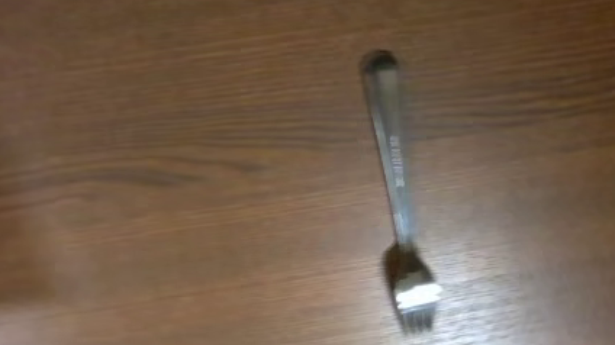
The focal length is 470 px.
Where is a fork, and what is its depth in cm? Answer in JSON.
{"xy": [415, 289], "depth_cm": 31.4}
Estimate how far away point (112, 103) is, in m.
0.257
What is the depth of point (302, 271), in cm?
30.5
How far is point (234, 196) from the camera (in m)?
0.283
